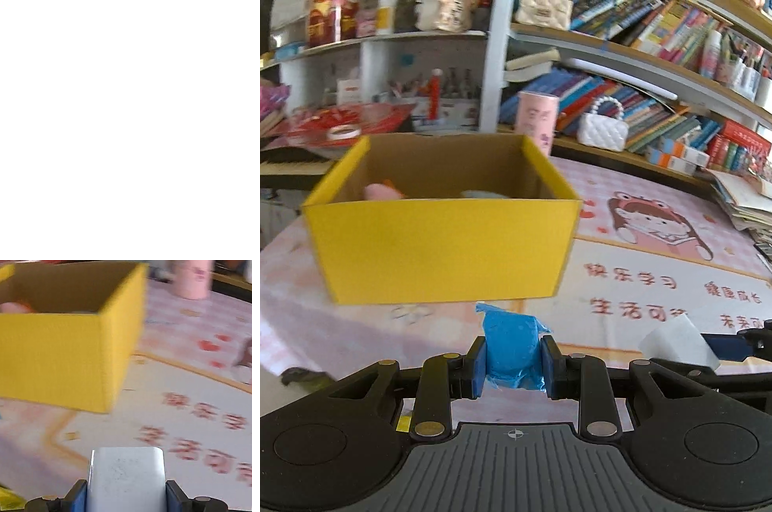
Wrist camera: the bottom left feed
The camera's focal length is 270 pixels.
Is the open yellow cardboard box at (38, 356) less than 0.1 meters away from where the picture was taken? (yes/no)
No.
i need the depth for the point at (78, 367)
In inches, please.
I'd say 10.7 inches.
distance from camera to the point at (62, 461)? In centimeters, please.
Close to 25.8 centimeters.
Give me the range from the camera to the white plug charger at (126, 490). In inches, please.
That's 4.7 inches.
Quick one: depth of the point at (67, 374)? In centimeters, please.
28.0 centimeters or so.
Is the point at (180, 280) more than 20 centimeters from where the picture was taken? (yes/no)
Yes.
